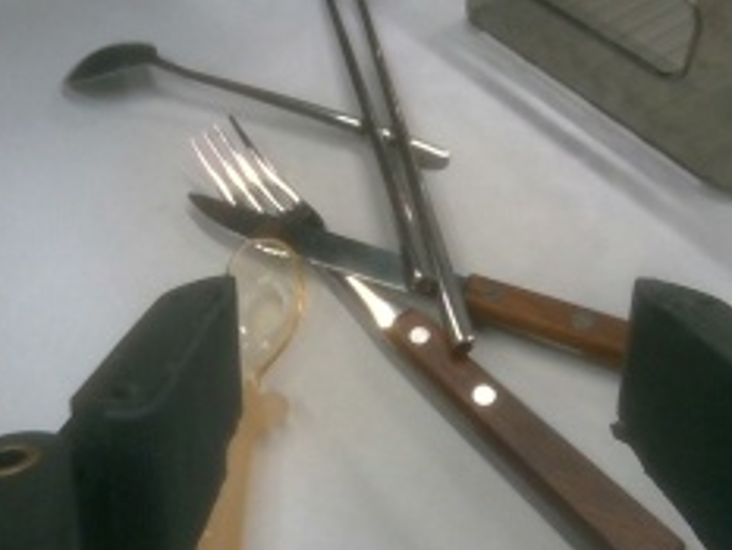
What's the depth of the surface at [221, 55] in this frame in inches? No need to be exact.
~12 in
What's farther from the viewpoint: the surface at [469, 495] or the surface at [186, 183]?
the surface at [186, 183]
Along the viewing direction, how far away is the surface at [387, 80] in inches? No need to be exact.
~11 in
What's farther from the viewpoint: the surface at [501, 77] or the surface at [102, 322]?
the surface at [501, 77]
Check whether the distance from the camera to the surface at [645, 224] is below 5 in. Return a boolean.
false
